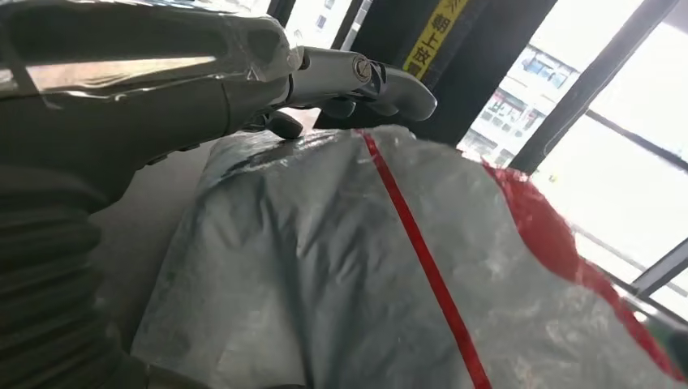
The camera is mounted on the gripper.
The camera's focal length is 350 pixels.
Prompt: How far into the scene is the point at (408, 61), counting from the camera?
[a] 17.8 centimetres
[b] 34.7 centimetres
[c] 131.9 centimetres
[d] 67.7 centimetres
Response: b

